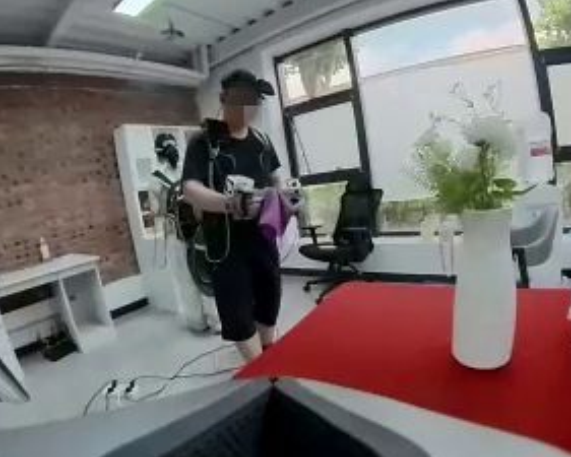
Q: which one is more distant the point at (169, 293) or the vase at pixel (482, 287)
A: the point at (169, 293)
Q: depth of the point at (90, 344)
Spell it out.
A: two hundred twenty-seven centimetres
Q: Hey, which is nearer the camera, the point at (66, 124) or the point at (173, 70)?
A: the point at (66, 124)
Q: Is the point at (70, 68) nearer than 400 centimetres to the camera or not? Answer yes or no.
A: yes
